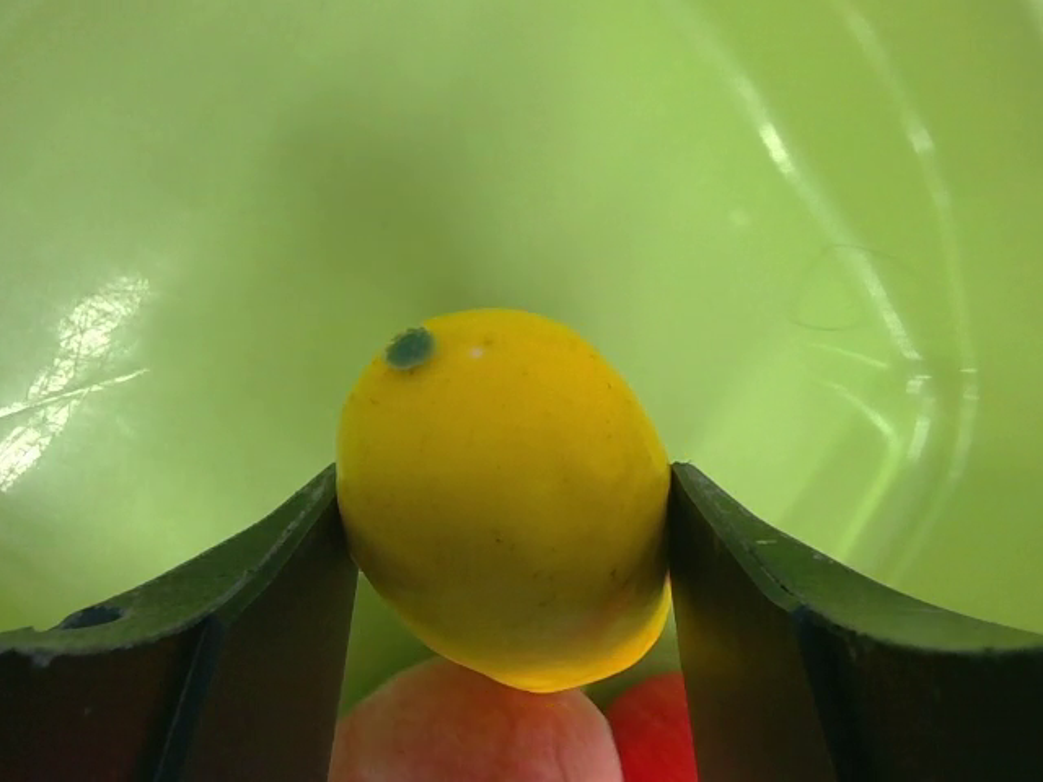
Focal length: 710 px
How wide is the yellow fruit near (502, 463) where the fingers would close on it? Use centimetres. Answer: 5.7 cm
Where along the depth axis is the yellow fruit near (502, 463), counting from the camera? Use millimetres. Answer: 111 mm
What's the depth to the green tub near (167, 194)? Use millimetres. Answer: 164 mm
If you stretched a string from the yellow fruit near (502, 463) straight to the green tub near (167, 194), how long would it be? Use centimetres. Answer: 11.2 cm
